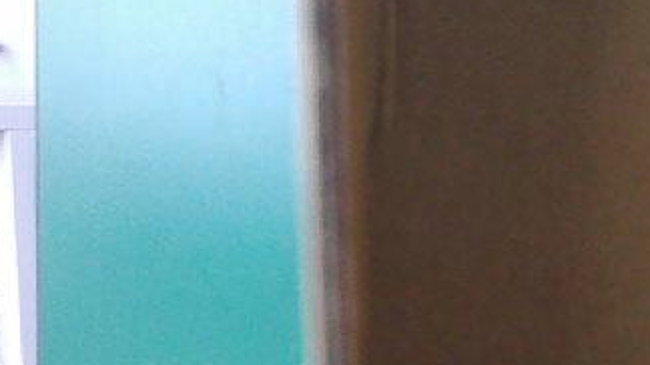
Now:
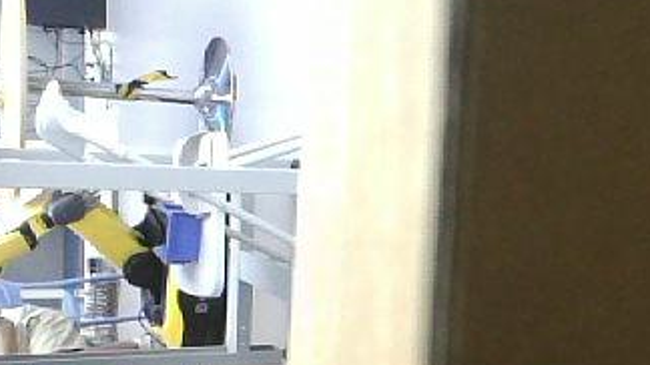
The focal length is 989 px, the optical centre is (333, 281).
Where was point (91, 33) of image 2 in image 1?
out of view
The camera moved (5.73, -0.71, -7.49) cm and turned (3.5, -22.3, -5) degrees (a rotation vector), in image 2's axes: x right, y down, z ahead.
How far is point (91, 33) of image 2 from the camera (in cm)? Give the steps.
In image 1: out of view, so can't triangulate
Estimated depth ≈ 436.0 cm
